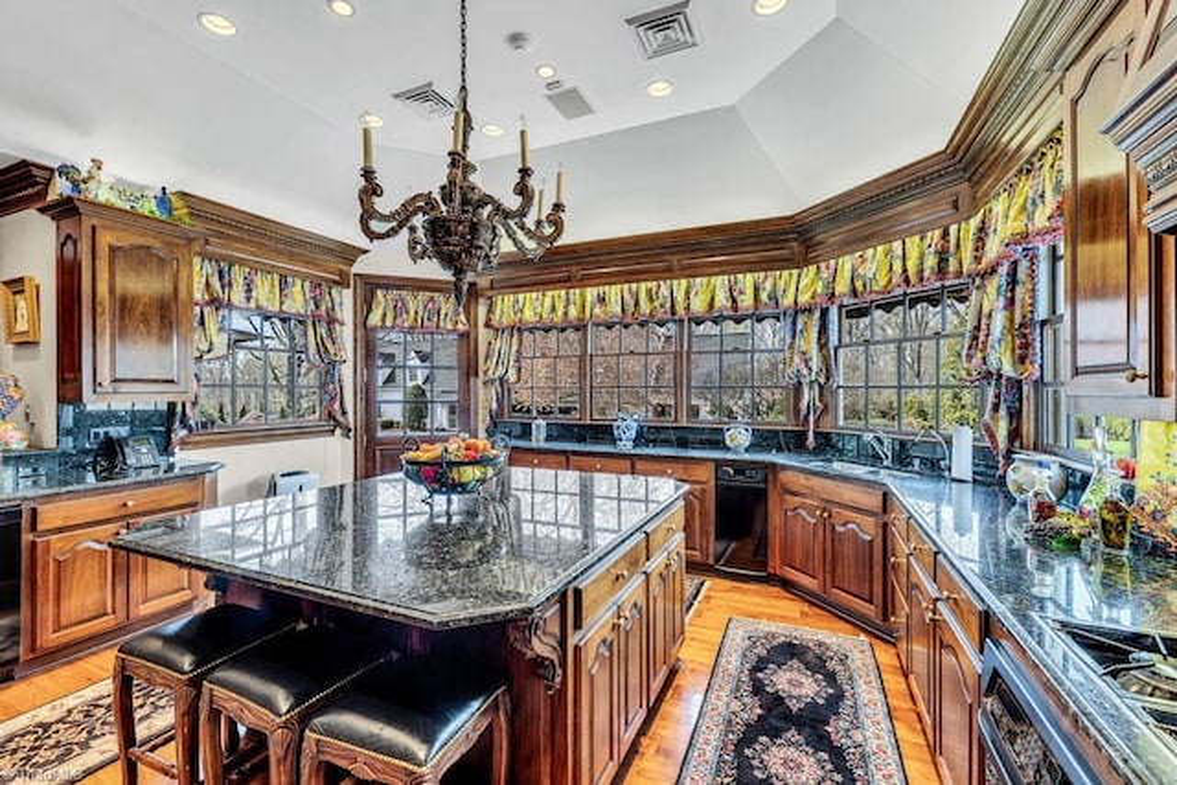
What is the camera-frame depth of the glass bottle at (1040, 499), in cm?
198.2
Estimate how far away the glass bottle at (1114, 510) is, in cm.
171.1
